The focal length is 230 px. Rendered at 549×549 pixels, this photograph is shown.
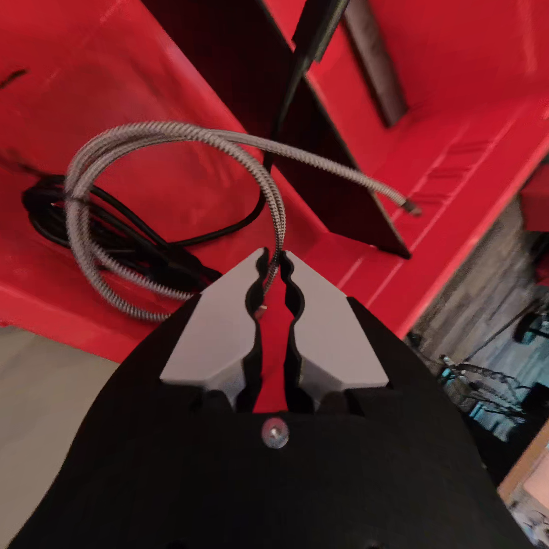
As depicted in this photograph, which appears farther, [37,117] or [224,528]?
[37,117]

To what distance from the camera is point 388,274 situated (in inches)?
5.78

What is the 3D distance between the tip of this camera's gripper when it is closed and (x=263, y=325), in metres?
0.068

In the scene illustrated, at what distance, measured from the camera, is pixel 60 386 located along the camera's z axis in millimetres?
159

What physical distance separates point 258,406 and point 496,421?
4.113 meters

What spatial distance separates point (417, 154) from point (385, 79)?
0.205ft

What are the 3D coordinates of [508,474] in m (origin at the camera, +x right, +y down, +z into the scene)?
(0.840, 0.716, 0.826)

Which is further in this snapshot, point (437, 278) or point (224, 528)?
point (437, 278)

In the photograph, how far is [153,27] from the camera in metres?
0.122

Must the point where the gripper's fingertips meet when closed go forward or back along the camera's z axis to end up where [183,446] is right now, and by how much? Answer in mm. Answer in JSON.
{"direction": "back", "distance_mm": 105}

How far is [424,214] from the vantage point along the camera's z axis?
0.154 meters

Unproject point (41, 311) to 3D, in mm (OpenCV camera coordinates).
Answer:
(-102, 16, 101)

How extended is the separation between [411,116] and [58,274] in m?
0.286

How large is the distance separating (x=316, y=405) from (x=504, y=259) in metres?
2.602

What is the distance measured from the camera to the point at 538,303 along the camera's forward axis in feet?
8.209

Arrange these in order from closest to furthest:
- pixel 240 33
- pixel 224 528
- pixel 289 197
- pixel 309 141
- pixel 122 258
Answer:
pixel 224 528 → pixel 240 33 → pixel 309 141 → pixel 122 258 → pixel 289 197

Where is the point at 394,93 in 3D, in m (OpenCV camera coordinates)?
(0.096, -0.145, 0.184)

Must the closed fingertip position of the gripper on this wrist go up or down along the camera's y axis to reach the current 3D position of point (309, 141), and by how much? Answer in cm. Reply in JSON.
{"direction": "up", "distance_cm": 4.9}

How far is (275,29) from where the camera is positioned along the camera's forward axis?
7.5cm

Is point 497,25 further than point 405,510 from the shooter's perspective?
Yes

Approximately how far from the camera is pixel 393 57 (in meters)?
0.179

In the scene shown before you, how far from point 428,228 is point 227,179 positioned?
0.137m

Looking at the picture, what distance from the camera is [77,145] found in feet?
0.406

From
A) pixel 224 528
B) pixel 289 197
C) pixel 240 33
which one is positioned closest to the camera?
pixel 224 528

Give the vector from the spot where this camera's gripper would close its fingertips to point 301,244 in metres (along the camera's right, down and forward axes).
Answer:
(0.023, -0.011, 0.045)

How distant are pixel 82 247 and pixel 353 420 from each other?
13.2 centimetres

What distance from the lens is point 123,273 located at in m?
0.124
